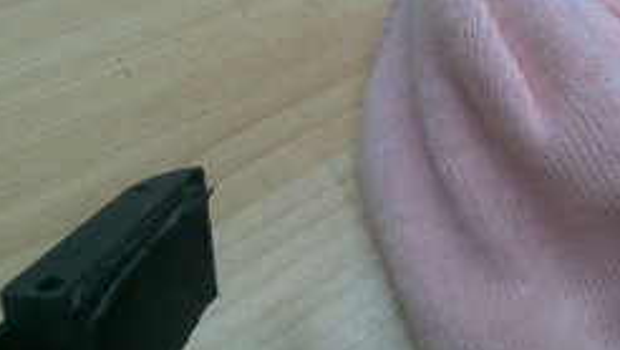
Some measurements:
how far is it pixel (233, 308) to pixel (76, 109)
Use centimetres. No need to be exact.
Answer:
8 cm.
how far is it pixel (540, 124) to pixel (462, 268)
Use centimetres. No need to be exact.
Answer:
4 cm.
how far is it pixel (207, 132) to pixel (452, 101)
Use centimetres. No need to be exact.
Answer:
7 cm.
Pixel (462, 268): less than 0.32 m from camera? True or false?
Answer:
True.
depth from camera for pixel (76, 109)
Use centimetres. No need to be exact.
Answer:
18 cm.
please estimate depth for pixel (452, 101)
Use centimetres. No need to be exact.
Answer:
15 cm.
